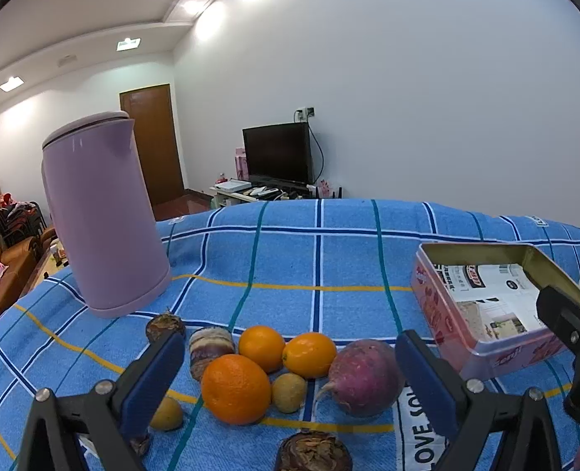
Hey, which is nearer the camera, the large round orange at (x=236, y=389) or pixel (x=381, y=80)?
Closer: the large round orange at (x=236, y=389)
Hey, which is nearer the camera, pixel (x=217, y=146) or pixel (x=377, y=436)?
Closer: pixel (x=377, y=436)
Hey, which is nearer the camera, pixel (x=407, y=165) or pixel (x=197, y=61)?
Closer: pixel (x=407, y=165)
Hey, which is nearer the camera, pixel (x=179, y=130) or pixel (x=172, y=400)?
Closer: pixel (x=172, y=400)
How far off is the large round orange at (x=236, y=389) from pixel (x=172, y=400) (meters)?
Straight line: 0.06 m.
